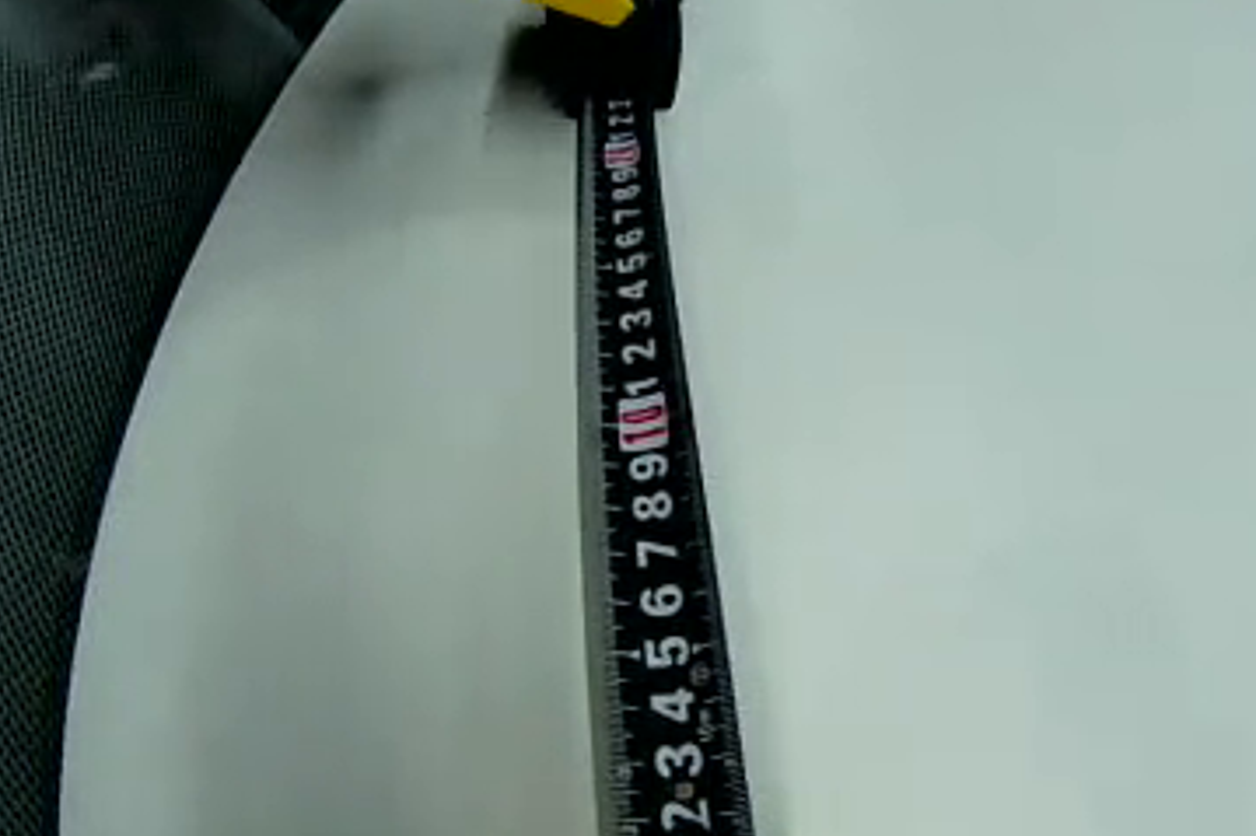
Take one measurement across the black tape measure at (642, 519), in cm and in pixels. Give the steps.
Physical size: about 2.3 cm
Edges: (589, 527), (703, 511)
Size in the image = sqrt((703 - 589)^2 + (527 - 511)^2) = 115 px
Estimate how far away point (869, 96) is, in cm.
22.8
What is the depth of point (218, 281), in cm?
19.9
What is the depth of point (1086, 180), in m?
0.211
